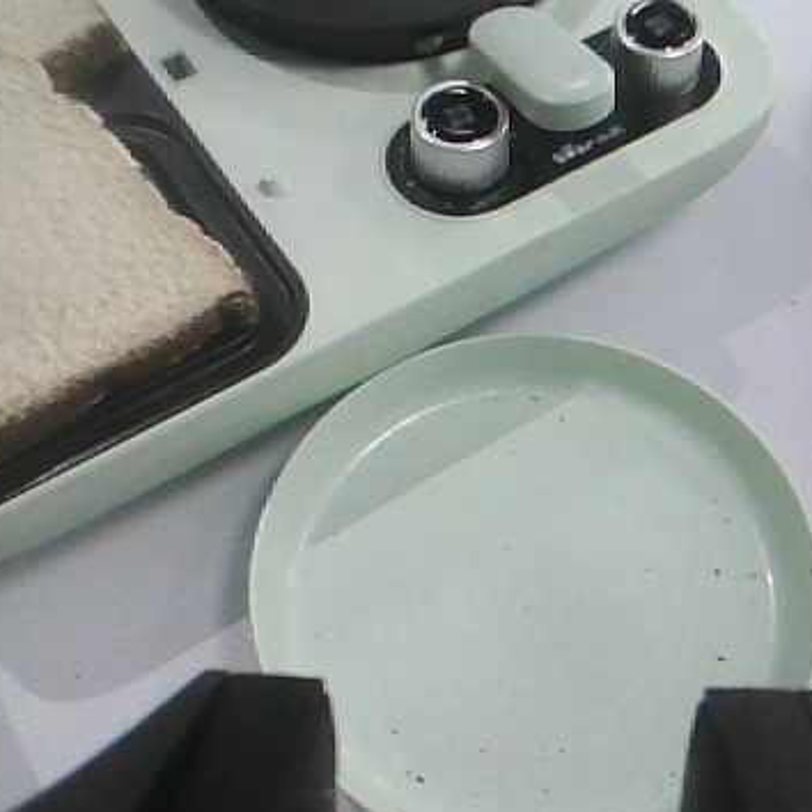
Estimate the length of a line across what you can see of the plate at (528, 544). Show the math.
Actual size ≈ 18.2 cm
Edges: (348, 794), (703, 391)
Size in the image = sqrt((703 - 348)^2 + (794 - 391)^2) = 537 px
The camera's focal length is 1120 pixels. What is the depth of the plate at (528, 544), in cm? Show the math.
Depth = focal length * actual size / size in the image = 1120 * 18.2 / 537 = 38.0 cm
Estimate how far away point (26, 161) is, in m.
0.354
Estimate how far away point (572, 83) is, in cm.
35.1
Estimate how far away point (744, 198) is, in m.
0.467
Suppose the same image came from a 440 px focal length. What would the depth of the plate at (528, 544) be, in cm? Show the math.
Depth = focal length * actual size / size in the image = 440 * 18.2 / 537 = 14.9 cm
